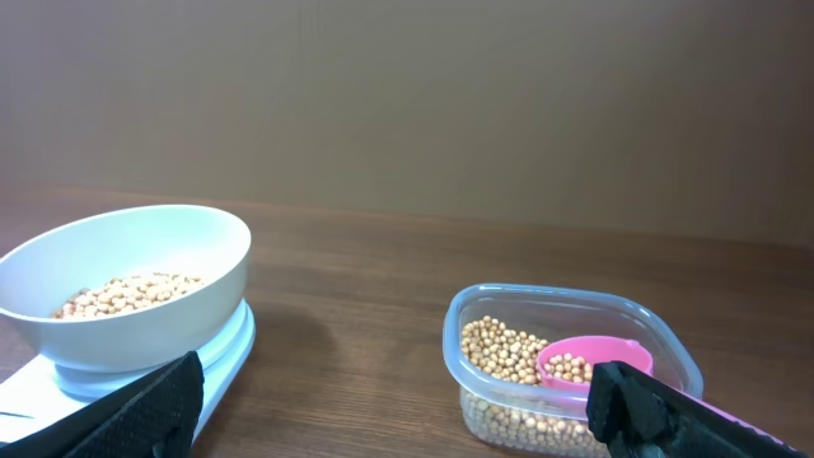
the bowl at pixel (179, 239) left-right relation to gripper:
Left
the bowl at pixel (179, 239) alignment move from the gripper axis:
Left: 20.7 cm, down: 9.6 cm
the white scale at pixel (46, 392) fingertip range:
32.0 cm
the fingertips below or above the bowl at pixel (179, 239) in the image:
Below
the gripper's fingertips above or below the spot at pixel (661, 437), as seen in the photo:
Above
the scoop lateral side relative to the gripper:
Right
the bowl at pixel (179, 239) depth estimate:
37.9 cm
